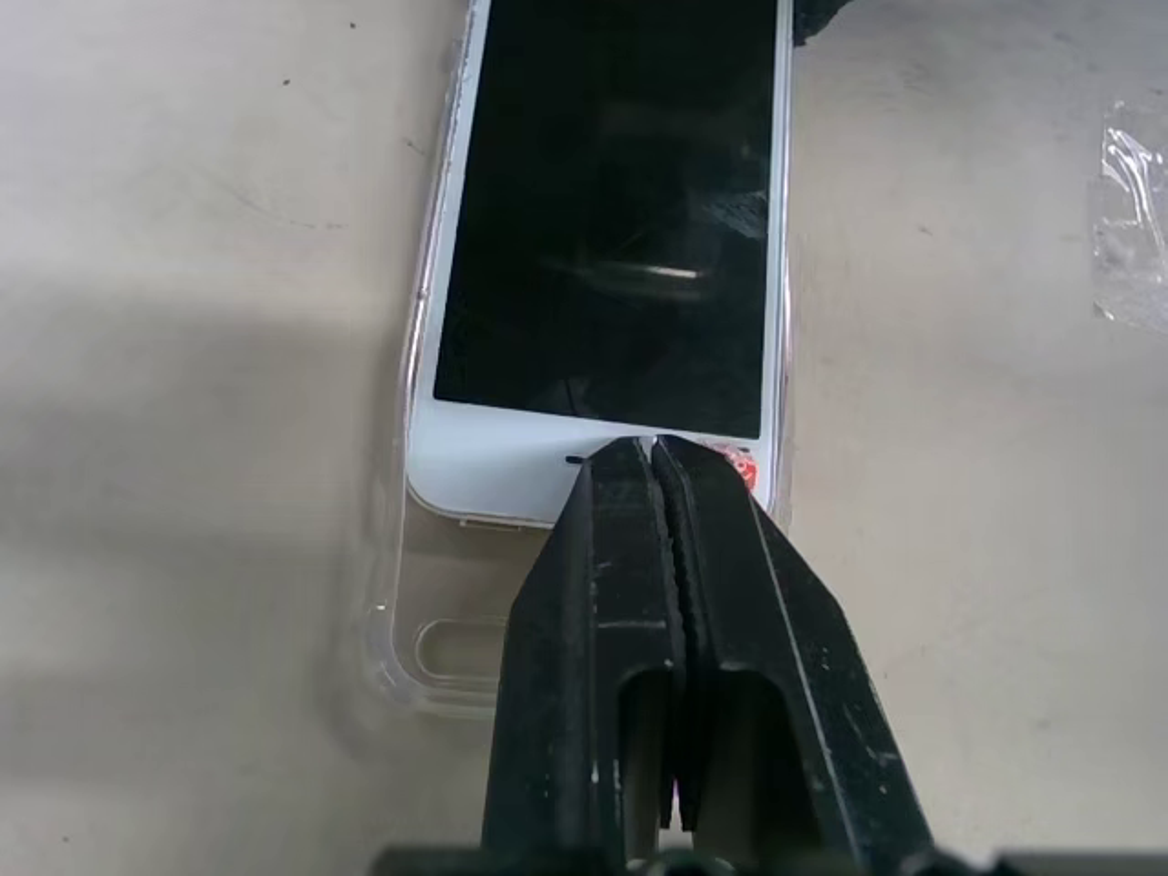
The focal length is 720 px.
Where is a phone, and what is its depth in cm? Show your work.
Pixel: (606, 265)
Edge pixels: (426, 259), (784, 264)
Span in the image = √((784 − 426)² + (264 − 259)²) = 358 px
Real span ≈ 5.5 cm
Depth = focal length × real span ÷ span in the image = 720 × 5.5 ÷ 358 = 11.1 cm
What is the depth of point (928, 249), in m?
0.12
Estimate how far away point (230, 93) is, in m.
0.12
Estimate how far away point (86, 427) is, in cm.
10.0
